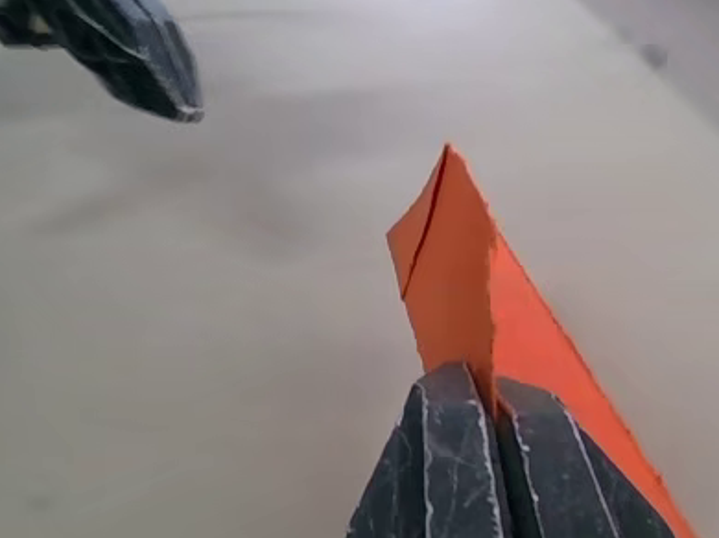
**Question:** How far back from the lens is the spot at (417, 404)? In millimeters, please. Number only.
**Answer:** 80

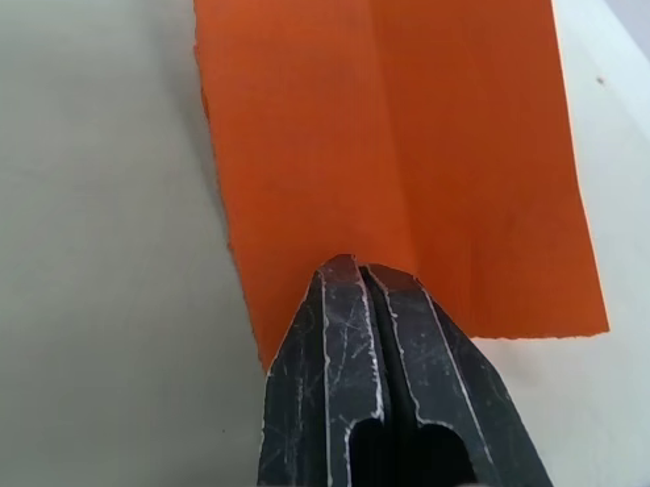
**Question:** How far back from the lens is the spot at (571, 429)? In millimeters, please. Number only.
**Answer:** 111

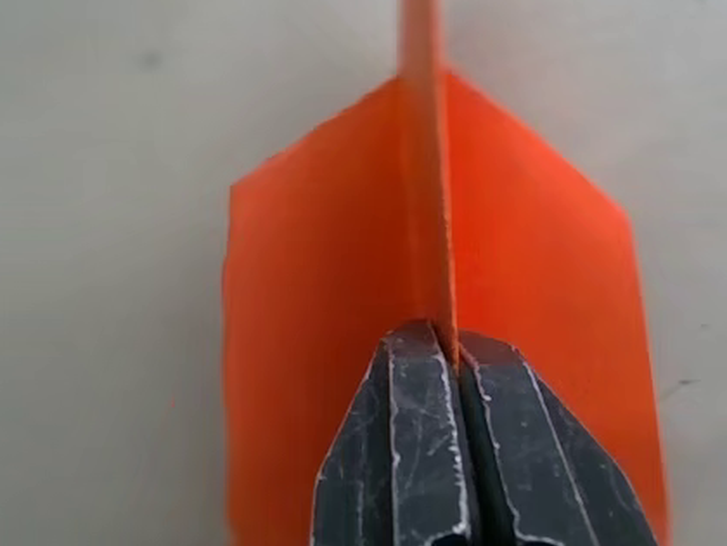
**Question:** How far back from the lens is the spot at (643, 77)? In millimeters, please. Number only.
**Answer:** 137

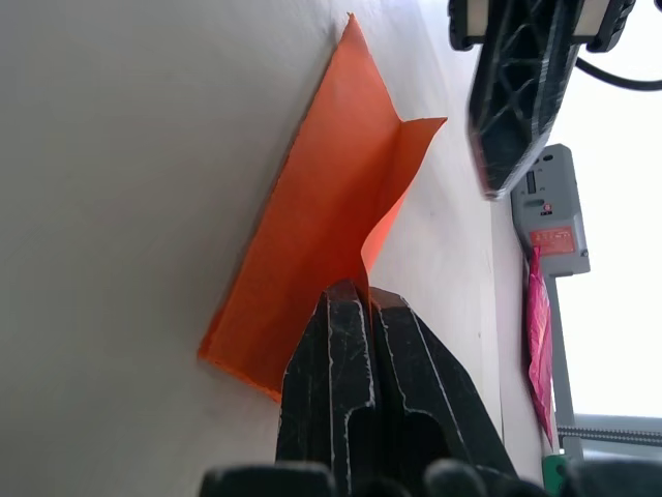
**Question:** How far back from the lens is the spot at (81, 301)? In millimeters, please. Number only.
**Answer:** 65

